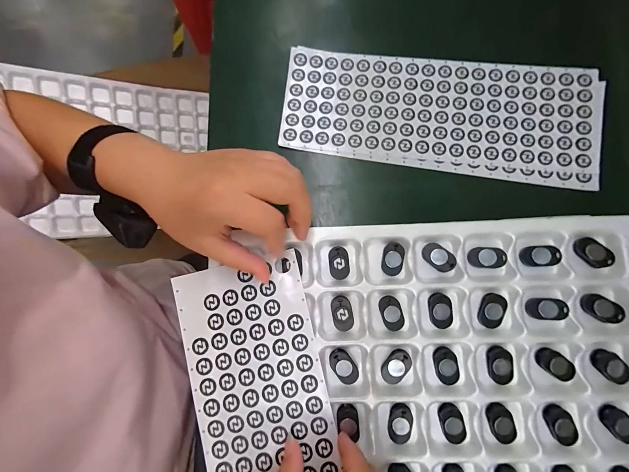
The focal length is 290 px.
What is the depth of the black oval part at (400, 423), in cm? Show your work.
Edges: (403, 403), (396, 443)
Physical span ≈ 3.4 cm
Span in pixels = sqrt((403 - 396)^2 + (443 - 403)^2) = 41 px
Depth = focal length * physical span / span in pixels = 290 * 3.4 / 41 = 24.0 cm
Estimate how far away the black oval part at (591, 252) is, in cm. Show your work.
Edges: (575, 241), (611, 265)
Physical span ≈ 3.7 cm
Span in pixels = sqrt((611 - 575)^2 + (265 - 241)^2) = 43 px
Depth = focal length * physical span / span in pixels = 290 * 3.7 / 43 = 25.0 cm
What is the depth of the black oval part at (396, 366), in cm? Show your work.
Edges: (407, 352), (385, 381)
Physical span ≈ 3.0 cm
Span in pixels = sqrt((407 - 385)^2 + (381 - 352)^2) = 36 px
Depth = focal length * physical span / span in pixels = 290 * 3.0 / 36 = 24.2 cm
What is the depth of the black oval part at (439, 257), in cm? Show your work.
Edges: (424, 246), (453, 268)
Physical span ≈ 3.2 cm
Span in pixels = sqrt((453 - 424)^2 + (268 - 246)^2) = 36 px
Depth = focal length * physical span / span in pixels = 290 * 3.2 / 36 = 25.8 cm
